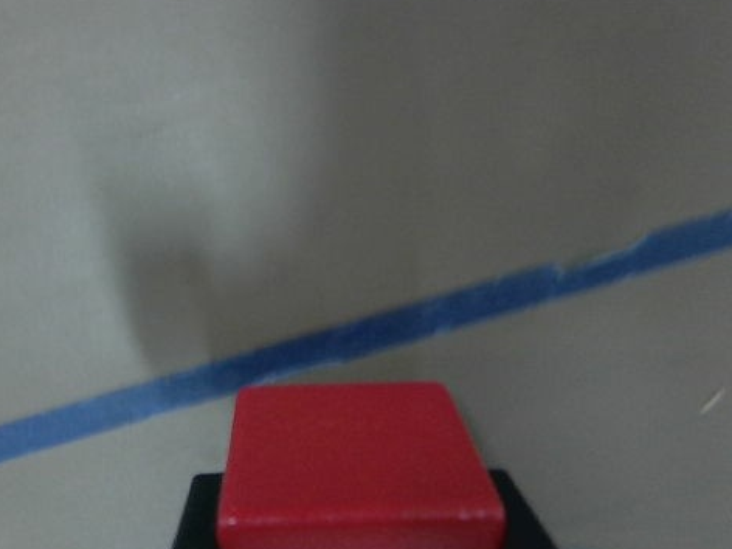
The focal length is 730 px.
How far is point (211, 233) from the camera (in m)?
0.157
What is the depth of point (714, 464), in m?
0.183
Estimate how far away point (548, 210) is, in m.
0.158
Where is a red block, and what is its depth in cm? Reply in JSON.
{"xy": [362, 514], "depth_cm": 11.9}
